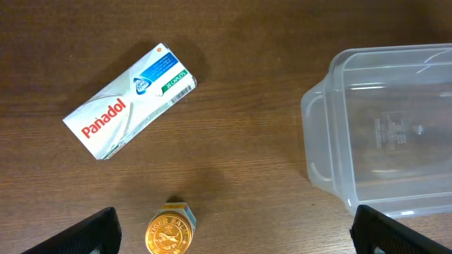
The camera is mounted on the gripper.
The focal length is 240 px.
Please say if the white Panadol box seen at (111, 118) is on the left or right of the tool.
Left!
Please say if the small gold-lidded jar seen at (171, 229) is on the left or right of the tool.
Left!
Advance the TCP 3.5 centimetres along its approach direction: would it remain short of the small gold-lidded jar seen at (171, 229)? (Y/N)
Y
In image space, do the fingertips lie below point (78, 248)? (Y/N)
N.
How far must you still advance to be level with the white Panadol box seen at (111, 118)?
Around 139 millimetres forward.
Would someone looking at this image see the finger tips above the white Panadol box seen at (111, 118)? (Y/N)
N.
